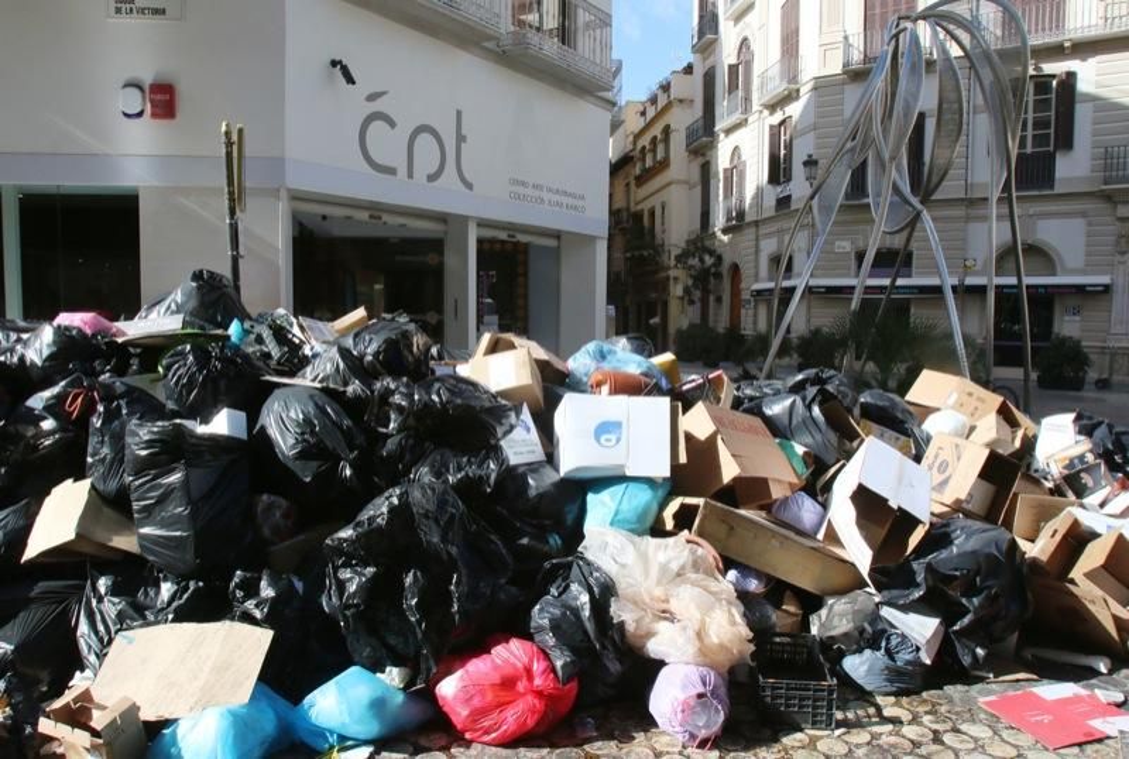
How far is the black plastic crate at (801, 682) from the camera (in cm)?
290.0
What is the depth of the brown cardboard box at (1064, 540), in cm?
370.5
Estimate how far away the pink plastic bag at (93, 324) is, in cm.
455.9
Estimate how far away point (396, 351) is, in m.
3.863
